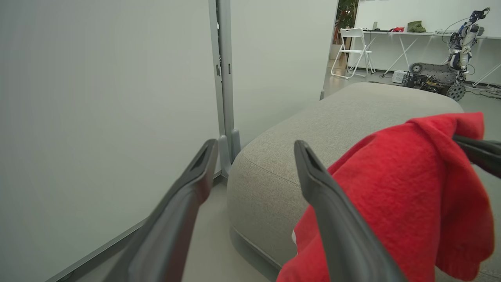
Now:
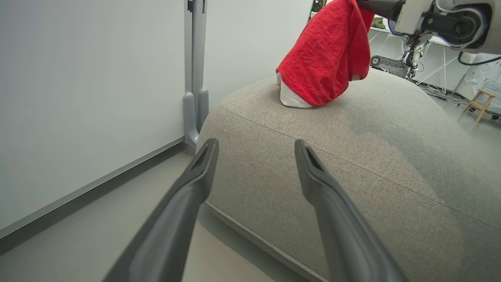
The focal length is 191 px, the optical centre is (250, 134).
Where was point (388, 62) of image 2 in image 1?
[432, 68]
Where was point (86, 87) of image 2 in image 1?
[149, 146]
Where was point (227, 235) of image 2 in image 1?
[257, 260]
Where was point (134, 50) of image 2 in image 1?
[180, 114]
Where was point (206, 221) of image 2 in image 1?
[240, 246]
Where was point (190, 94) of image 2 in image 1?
[224, 136]
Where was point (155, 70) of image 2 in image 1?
[196, 124]
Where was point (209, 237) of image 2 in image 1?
[242, 261]
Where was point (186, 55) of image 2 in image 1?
[218, 108]
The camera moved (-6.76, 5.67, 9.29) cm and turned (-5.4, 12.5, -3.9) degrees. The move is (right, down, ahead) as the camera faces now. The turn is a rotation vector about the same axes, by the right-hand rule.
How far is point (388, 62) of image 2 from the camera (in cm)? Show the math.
Match in image 1: (432, 68)
Lens distortion: too large to triangulate
Depth: about 221.5 cm
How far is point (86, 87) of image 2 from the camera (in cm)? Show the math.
Match in image 1: (149, 146)
Lens distortion: too large to triangulate
Depth: about 36.0 cm
